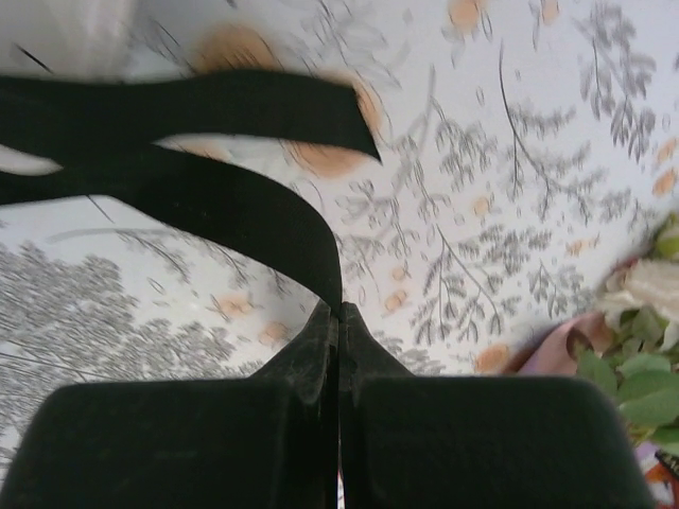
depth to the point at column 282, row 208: 173 mm
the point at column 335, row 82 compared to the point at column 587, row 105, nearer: The point at column 335, row 82
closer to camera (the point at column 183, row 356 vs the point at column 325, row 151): The point at column 325, row 151
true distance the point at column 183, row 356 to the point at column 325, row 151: 118 mm
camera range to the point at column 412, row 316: 244 mm
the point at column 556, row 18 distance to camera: 172 mm
